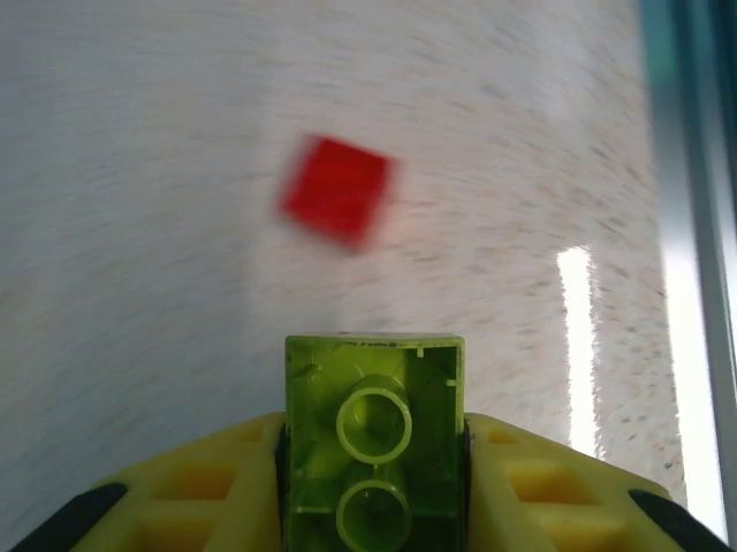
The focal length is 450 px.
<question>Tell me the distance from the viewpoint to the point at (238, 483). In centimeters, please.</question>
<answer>Roughly 6.4 cm</answer>
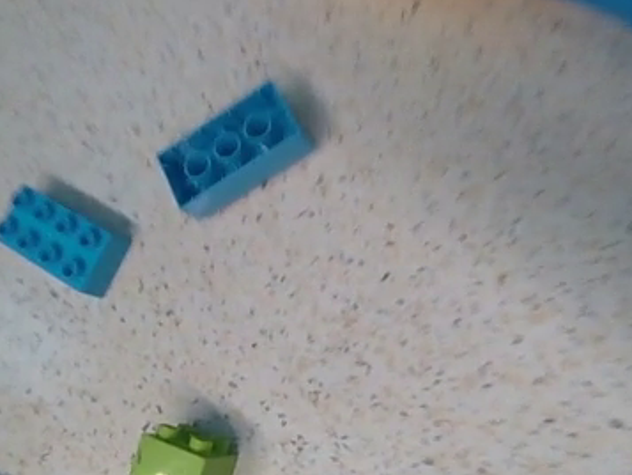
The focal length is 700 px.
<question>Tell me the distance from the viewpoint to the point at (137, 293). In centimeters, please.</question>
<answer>Roughly 32.9 cm</answer>
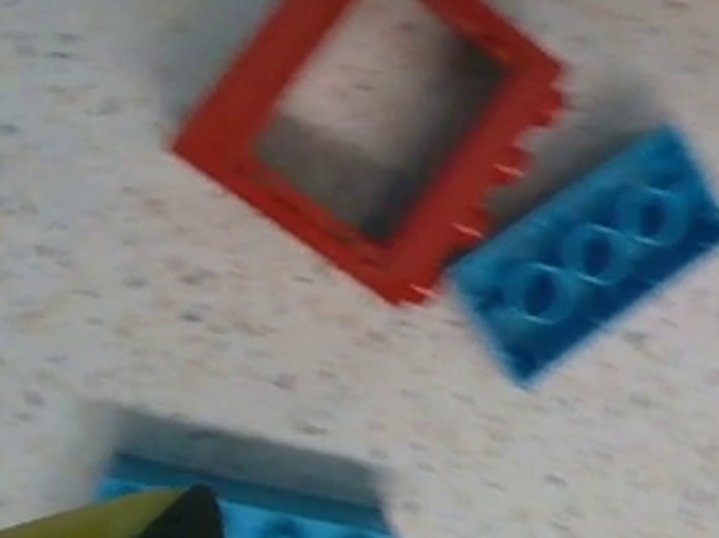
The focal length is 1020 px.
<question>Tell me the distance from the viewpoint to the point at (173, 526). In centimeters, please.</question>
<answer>Roughly 8.8 cm</answer>
